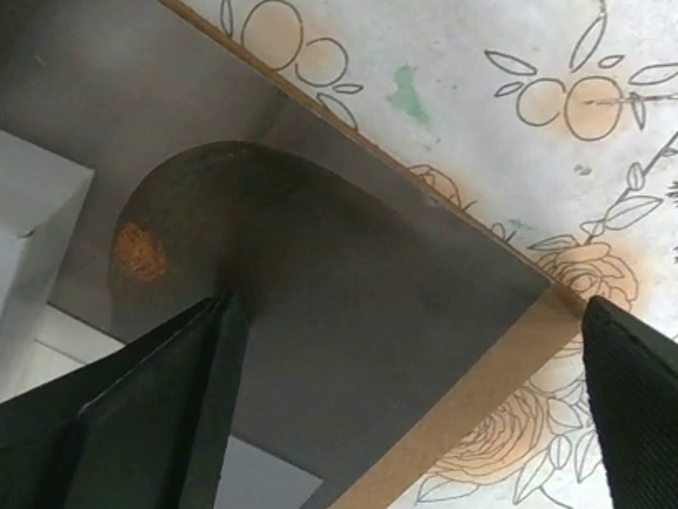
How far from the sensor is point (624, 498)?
114 mm

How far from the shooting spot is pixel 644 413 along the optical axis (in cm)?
10.1

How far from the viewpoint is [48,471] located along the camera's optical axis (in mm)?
78

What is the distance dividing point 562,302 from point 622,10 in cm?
6.2

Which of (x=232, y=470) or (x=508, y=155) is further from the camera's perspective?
(x=232, y=470)

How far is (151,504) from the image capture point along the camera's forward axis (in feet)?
0.346

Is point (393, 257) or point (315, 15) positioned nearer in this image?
point (315, 15)

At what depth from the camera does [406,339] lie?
0.157 m

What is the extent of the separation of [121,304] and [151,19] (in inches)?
2.44

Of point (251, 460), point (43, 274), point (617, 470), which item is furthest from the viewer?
point (251, 460)

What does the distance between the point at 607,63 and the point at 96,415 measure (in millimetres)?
102

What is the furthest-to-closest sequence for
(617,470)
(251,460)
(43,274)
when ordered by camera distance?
1. (251,460)
2. (43,274)
3. (617,470)

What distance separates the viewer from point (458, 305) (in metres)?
0.152

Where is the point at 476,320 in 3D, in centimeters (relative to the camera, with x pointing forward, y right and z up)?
(15.3, 3.0, -1.4)

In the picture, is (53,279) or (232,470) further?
(232,470)

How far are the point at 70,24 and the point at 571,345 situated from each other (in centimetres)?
12.0

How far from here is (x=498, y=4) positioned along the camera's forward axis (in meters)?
0.122

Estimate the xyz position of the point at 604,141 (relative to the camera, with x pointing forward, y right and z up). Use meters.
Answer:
(0.133, 0.052, 0.022)

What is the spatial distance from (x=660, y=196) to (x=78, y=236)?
118 millimetres

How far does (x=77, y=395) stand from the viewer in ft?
0.309

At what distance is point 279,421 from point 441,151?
0.076 metres

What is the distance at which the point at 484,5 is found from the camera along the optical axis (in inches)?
4.81

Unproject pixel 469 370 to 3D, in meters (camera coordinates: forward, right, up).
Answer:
(0.160, 0.030, -0.026)
